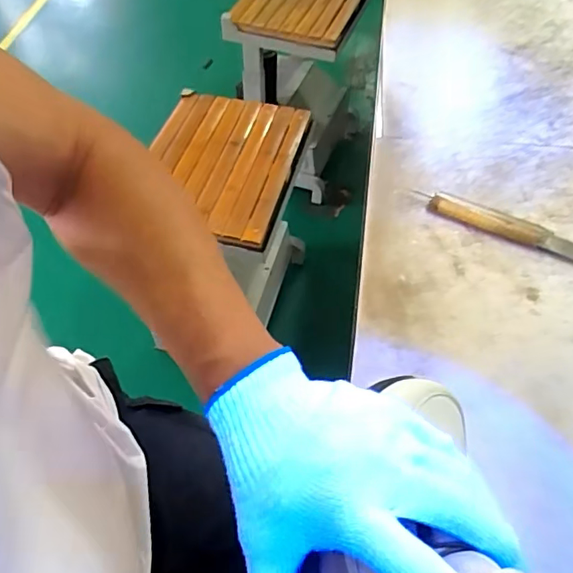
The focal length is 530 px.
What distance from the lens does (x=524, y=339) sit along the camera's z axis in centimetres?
48.2

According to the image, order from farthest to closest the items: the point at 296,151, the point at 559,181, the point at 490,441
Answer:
1. the point at 296,151
2. the point at 559,181
3. the point at 490,441

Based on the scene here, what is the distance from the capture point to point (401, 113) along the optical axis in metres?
0.666

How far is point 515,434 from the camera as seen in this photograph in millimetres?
430

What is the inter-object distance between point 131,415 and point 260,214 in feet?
1.556

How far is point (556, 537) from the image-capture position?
392 millimetres

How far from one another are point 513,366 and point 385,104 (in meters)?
0.368

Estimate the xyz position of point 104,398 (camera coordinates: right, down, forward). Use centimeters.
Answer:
(-18.4, 11.3, 52.2)

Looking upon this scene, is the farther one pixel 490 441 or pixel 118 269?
pixel 490 441

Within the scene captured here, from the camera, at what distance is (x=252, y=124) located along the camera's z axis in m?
1.061

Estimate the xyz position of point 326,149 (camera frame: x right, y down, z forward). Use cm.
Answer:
(11.8, -41.6, 162.1)

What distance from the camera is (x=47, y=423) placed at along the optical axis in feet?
1.212

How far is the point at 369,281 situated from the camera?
1.700 ft

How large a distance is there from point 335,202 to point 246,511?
1.451 meters

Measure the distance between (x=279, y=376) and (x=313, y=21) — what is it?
1.255 m

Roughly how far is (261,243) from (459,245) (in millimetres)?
411

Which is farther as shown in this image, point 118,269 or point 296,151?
point 296,151

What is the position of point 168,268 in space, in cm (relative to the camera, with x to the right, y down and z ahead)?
(-7.9, -1.2, 34.9)

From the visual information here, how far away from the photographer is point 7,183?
303 mm

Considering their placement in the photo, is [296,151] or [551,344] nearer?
[551,344]

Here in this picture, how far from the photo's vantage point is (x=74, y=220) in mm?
365

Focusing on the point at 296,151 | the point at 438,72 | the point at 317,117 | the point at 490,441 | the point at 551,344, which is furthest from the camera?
the point at 317,117

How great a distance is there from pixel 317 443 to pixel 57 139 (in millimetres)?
249
